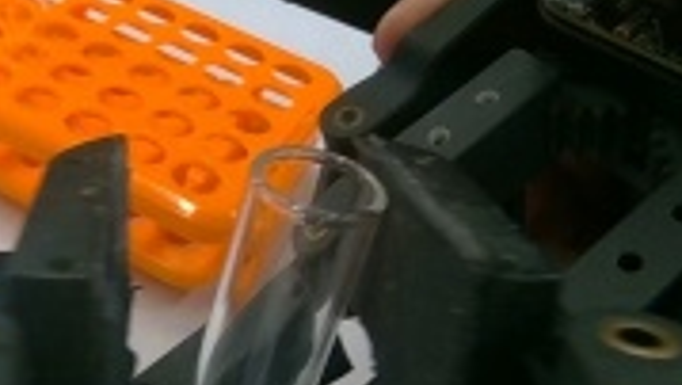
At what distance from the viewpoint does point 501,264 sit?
7.6cm

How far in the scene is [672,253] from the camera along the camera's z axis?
0.376 ft

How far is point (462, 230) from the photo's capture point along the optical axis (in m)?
0.08

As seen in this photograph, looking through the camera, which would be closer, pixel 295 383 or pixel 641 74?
pixel 295 383

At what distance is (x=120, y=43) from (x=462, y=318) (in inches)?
11.18

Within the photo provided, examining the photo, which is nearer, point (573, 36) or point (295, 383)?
point (295, 383)

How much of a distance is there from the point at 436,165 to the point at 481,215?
16mm

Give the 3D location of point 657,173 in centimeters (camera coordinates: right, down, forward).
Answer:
(4.5, -0.3, 13.4)

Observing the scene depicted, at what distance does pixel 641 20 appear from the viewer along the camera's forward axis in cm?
13.0

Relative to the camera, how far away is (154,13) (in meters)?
0.37

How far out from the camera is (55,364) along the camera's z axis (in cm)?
7.3

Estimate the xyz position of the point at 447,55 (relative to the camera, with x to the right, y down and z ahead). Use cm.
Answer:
(1.6, -2.2, 13.9)

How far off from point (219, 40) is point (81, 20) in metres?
0.06

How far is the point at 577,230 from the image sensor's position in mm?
172

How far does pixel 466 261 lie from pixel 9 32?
28.7cm

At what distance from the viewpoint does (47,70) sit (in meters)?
0.30

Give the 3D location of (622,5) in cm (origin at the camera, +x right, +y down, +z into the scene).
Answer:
(4.0, -2.7, 13.3)

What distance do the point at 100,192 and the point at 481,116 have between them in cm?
6.6

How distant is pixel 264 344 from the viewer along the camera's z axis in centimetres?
8.3
